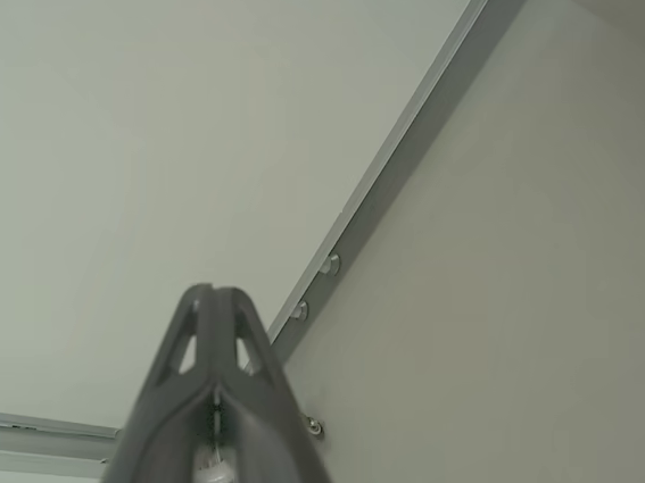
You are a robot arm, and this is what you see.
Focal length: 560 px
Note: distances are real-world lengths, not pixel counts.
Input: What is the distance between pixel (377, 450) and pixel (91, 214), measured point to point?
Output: 47.1 centimetres
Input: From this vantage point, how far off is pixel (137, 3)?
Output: 55.2 centimetres
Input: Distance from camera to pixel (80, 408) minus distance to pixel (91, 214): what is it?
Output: 18.4 centimetres
